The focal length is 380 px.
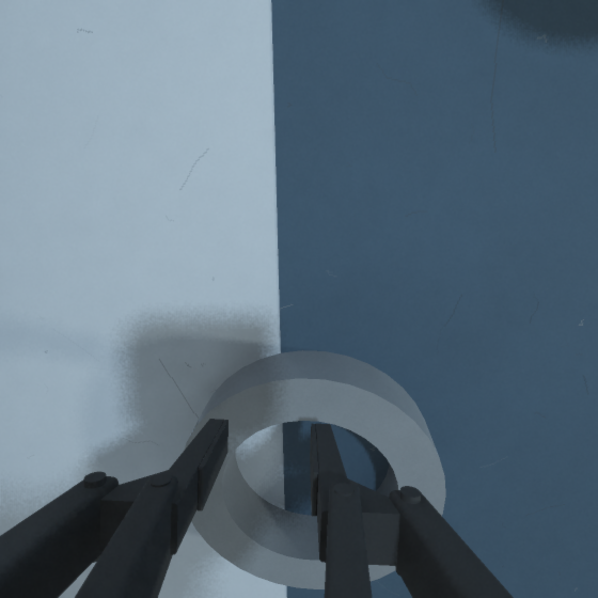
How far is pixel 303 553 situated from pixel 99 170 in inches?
7.50

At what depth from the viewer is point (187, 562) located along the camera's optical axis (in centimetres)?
21.6

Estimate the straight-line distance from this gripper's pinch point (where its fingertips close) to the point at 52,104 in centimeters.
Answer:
14.8

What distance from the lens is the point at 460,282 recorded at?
15.3cm

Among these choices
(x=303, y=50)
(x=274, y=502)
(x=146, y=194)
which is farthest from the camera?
(x=274, y=502)

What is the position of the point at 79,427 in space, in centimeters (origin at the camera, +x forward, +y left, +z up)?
(19.1, 11.1, -6.5)

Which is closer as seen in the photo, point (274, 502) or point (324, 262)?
point (324, 262)

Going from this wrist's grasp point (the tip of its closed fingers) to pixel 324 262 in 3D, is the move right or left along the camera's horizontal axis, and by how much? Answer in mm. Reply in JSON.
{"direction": "right", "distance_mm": 21}

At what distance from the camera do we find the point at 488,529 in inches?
7.55

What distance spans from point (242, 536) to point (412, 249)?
14.8 cm

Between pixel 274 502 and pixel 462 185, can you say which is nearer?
pixel 462 185

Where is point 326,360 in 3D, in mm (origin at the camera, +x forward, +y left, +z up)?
(159, -11, -26)

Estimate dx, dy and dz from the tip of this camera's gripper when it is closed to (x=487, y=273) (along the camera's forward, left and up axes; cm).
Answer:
(1.9, -8.5, 5.8)

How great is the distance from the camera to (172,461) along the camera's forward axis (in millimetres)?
194

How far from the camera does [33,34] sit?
0.136 metres

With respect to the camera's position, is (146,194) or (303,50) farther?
(146,194)

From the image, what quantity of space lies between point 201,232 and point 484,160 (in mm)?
111

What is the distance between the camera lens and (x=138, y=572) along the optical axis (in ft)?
0.204

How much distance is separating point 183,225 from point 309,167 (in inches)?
2.20

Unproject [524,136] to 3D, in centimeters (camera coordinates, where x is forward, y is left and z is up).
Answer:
(13.4, -8.0, 5.8)

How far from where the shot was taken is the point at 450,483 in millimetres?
184

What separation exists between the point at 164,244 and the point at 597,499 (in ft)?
0.763

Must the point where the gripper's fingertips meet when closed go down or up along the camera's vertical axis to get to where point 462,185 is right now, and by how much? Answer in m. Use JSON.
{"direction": "up", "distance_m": 0.091}

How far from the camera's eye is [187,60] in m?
0.135

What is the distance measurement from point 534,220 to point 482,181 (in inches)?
1.01

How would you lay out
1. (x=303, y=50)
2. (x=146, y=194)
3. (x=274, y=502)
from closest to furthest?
1. (x=303, y=50)
2. (x=146, y=194)
3. (x=274, y=502)

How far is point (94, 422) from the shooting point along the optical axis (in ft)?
0.621
